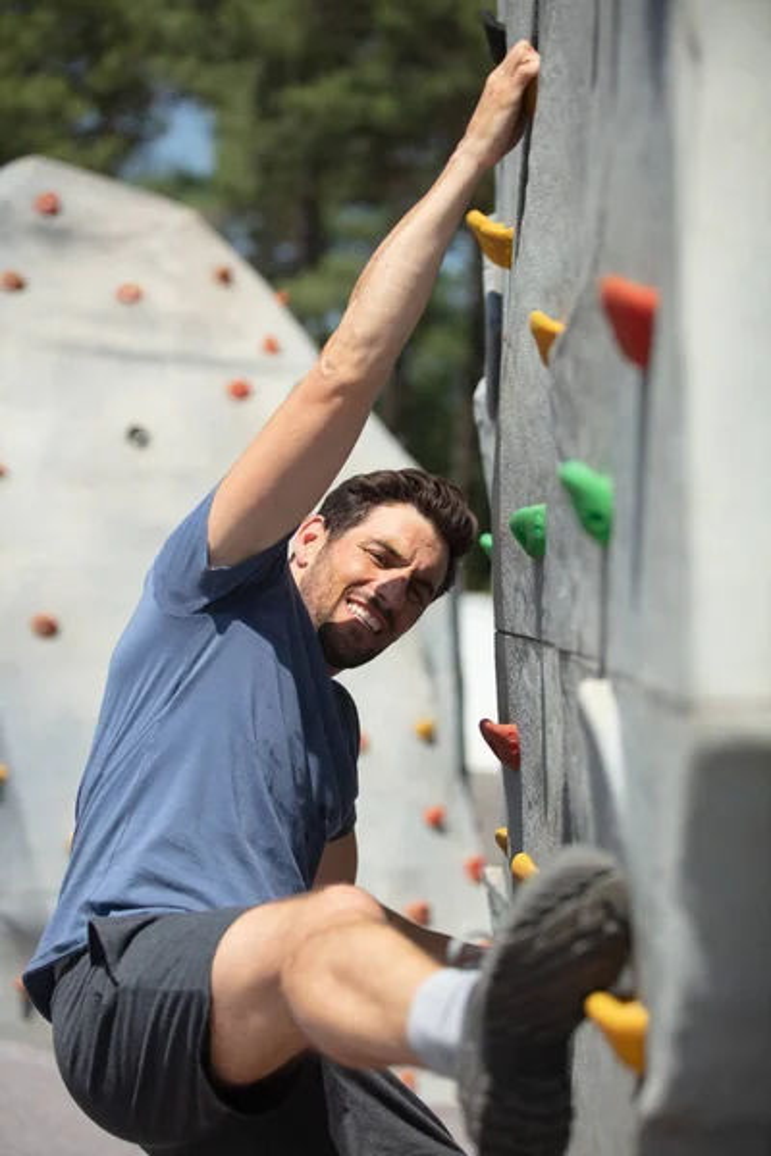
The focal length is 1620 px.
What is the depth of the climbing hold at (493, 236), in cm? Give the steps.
Endpoints: (471, 210), (510, 269)
Real size ~ 10.9 cm
Apparent size = sqrt((510 - 471)**2 + (269 - 210)**2) = 71 px
Distance = focal length * real size / apparent size = 1620 * 10.9 / 71 = 248.7 cm
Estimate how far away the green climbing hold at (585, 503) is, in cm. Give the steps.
Endpoints: (567, 460), (606, 545)
Real size ~ 9.5 cm
Apparent size = sqrt((606 - 567)**2 + (545 - 460)**2) = 94 px
Distance = focal length * real size / apparent size = 1620 * 9.5 / 94 = 163.7 cm
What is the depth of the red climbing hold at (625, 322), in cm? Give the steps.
Endpoints: (630, 280), (630, 363)
Real size ~ 7.5 cm
Apparent size = 363 - 280 = 83 px
Distance = focal length * real size / apparent size = 1620 * 7.5 / 83 = 146.4 cm
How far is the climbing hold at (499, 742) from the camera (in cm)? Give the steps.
Endpoints: (512, 724), (513, 770)
Real size ~ 7.6 cm
Apparent size = sqrt((513 - 512)**2 + (770 - 724)**2) = 46 px
Distance = focal length * real size / apparent size = 1620 * 7.6 / 46 = 267.7 cm
